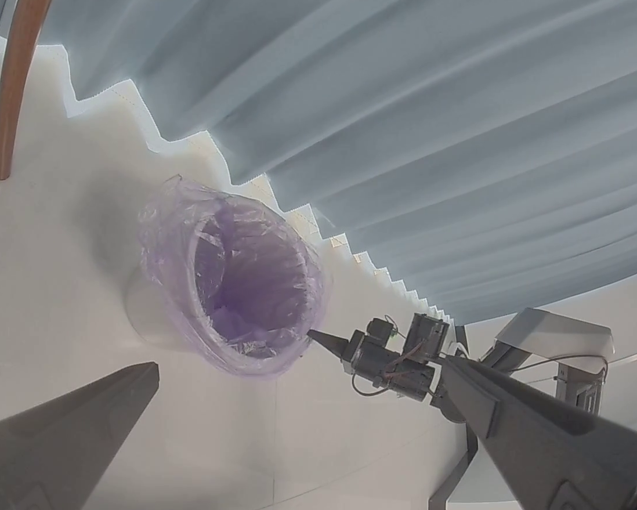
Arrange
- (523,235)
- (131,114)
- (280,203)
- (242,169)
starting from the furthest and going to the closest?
(523,235) > (280,203) > (242,169) > (131,114)

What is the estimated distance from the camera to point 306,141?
589mm

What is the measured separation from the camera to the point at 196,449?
0.487 metres

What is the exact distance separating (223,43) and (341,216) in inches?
24.16

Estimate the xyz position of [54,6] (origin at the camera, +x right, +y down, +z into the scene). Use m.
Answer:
(-0.441, -0.407, 0.282)

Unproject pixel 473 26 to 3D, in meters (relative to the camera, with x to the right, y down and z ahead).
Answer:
(0.262, -0.359, 0.376)

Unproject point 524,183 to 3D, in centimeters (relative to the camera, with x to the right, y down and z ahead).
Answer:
(62.2, -19.7, 79.1)

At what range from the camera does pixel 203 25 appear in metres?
0.411

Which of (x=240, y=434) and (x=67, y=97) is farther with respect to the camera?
(x=240, y=434)

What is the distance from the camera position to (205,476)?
1.578ft

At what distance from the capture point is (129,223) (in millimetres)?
498

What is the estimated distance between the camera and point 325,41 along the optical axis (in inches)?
18.63

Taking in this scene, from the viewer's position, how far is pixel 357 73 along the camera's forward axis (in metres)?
0.487

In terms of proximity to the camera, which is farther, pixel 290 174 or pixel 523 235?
pixel 523 235

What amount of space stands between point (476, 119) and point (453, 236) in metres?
0.594

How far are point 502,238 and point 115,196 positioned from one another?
1.253m

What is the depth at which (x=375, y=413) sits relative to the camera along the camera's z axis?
3.464 ft

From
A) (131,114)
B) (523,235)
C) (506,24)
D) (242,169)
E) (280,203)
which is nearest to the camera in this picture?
(506,24)

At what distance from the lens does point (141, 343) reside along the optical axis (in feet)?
1.546

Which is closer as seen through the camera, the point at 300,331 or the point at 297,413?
the point at 300,331

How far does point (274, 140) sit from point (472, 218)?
2.263 ft

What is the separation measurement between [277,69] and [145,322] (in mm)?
530

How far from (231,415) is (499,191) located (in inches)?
36.53
